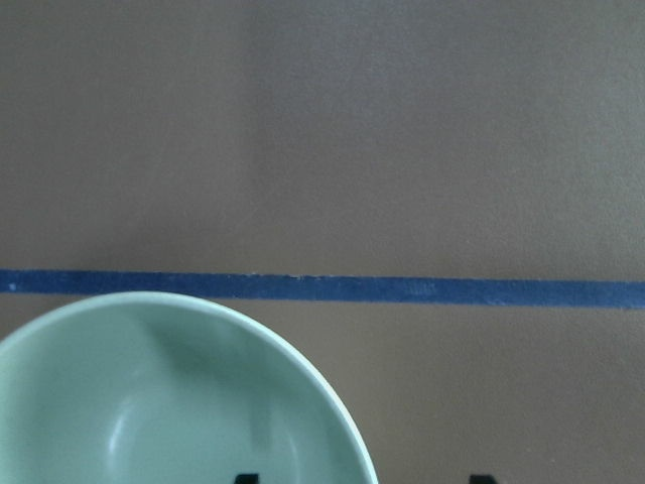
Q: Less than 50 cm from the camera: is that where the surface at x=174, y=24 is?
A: Yes
